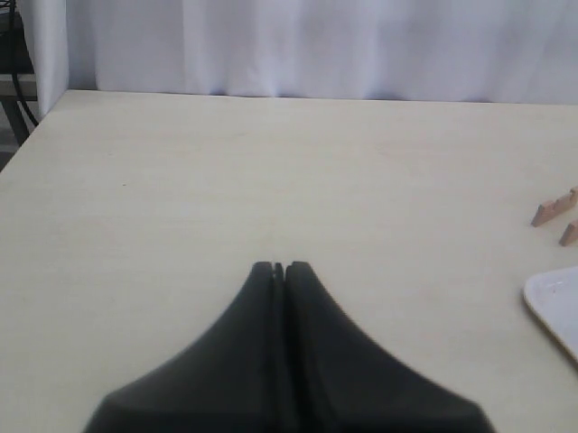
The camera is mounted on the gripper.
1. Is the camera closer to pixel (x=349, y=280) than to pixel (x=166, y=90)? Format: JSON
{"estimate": true}
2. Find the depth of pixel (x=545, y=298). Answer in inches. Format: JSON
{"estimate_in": 13.9}
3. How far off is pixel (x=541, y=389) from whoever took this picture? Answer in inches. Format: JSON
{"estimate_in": 11.3}
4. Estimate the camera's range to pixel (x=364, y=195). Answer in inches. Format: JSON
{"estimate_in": 18.5}
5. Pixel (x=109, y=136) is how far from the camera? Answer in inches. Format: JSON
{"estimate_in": 21.9}
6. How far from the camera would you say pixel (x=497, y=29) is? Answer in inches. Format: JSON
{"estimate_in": 24.9}
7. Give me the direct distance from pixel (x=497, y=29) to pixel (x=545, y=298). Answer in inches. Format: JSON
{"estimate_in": 17.0}
